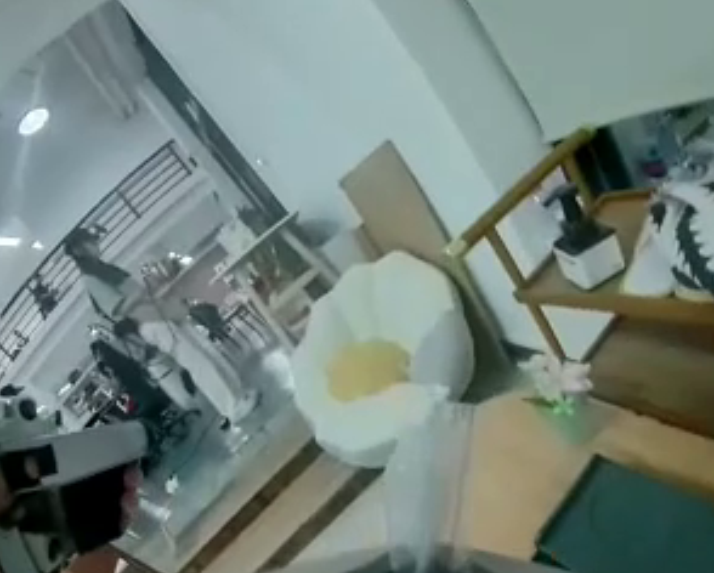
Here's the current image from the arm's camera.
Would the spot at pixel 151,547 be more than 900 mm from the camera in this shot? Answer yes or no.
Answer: Yes
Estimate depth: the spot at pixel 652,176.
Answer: About 108.6 cm
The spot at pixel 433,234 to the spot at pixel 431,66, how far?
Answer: About 61.7 cm
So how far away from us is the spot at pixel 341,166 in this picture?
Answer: About 170.5 cm
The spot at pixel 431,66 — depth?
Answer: About 86.0 cm
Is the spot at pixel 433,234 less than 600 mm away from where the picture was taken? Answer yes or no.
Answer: No
